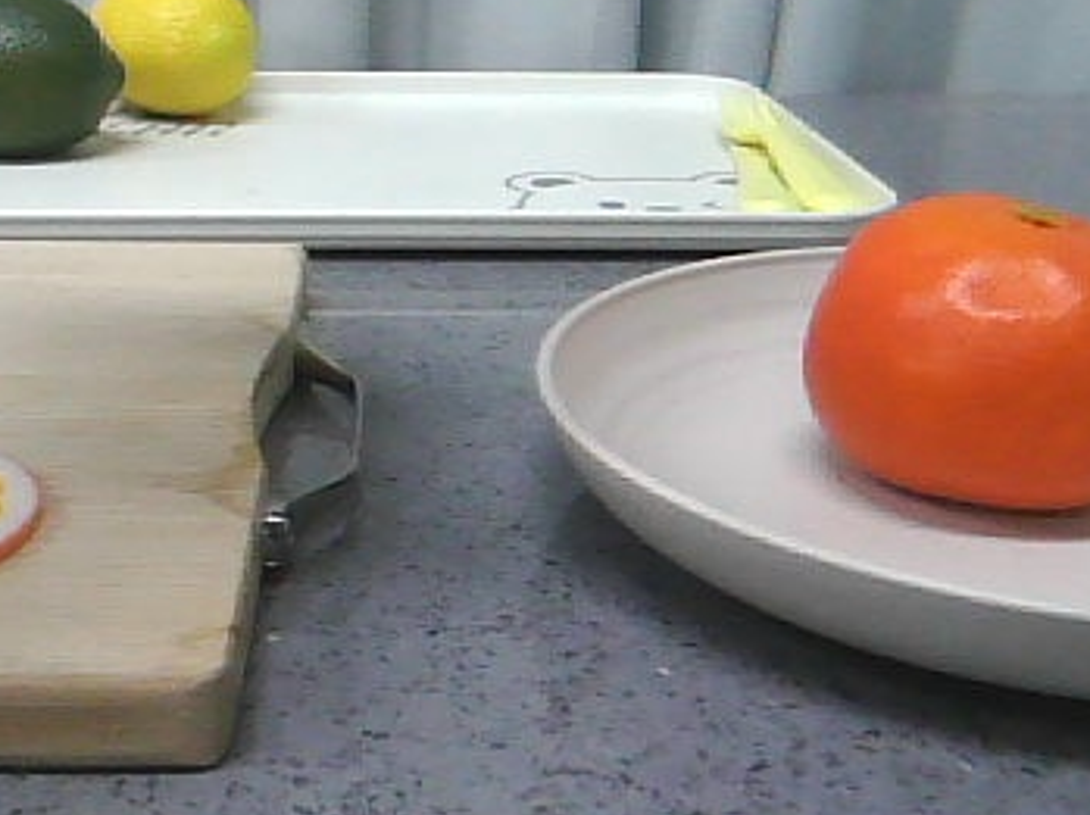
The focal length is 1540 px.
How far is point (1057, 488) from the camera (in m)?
0.284
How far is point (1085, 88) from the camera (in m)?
0.790
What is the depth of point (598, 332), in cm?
35.5
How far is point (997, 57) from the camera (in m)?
0.813
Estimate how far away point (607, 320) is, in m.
0.360
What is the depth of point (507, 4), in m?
0.754
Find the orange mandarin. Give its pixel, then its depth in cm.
(976, 348), 28.0 cm
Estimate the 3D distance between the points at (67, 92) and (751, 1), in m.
0.348
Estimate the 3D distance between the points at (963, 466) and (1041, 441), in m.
0.014
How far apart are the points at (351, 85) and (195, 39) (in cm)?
10.0
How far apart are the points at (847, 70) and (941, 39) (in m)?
0.083
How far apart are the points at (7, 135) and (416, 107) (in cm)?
21.0
